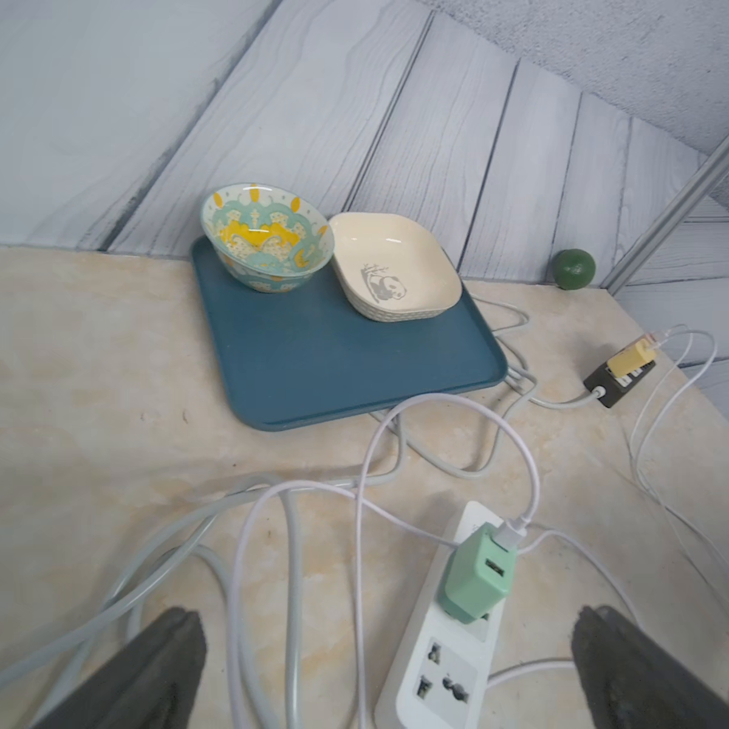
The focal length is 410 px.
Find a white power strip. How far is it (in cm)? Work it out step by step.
Pixel: (438, 674)
Opposite edges: (404, 634), (490, 668)
Size in the image = √((490 - 404)² + (668 - 634)²) = 92 px
Physical size ≈ 5.4 cm
Depth = focal length · physical size / size in the image = 410 · 5.4 / 92 = 24.1 cm
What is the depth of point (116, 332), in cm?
32.3
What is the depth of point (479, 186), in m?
0.52
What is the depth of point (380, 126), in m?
0.41
